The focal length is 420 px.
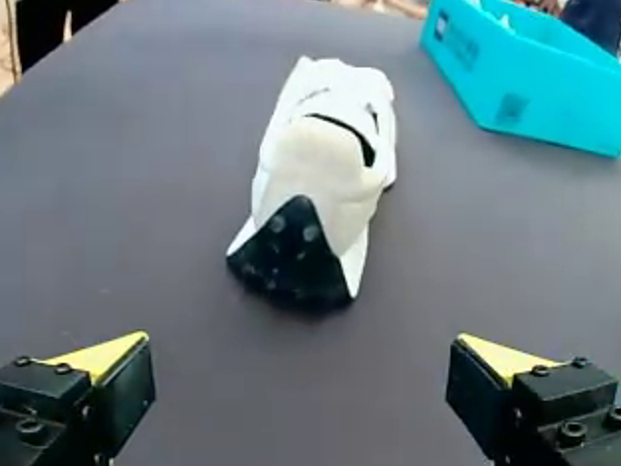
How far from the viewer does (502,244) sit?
35.8 cm

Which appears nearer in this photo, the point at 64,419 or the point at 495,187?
the point at 64,419

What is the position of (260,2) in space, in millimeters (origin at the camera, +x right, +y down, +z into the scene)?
(-111, -515, 834)

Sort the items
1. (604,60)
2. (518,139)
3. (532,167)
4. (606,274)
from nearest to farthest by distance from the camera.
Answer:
(606,274), (532,167), (518,139), (604,60)

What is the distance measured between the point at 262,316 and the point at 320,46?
0.540m

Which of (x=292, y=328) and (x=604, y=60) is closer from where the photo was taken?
(x=292, y=328)

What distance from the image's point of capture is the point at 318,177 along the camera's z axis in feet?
0.737

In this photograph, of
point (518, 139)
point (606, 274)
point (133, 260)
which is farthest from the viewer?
point (518, 139)

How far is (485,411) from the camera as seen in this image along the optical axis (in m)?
0.087

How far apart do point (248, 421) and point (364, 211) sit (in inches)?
5.59

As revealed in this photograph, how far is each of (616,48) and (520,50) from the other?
1832 mm

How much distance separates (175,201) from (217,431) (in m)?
0.194

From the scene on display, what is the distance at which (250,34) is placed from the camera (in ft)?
2.156

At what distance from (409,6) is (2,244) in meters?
2.063

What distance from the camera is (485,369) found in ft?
0.292

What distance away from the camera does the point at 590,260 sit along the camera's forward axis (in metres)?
0.360

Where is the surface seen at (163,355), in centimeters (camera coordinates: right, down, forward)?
(-8.8, 7.6, 23.5)

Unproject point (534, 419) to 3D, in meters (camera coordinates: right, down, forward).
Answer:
(0.042, 0.037, 0.066)

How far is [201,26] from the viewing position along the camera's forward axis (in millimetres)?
662

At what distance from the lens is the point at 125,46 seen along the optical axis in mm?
558

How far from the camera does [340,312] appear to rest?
0.926 feet

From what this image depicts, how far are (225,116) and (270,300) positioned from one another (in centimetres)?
24.7
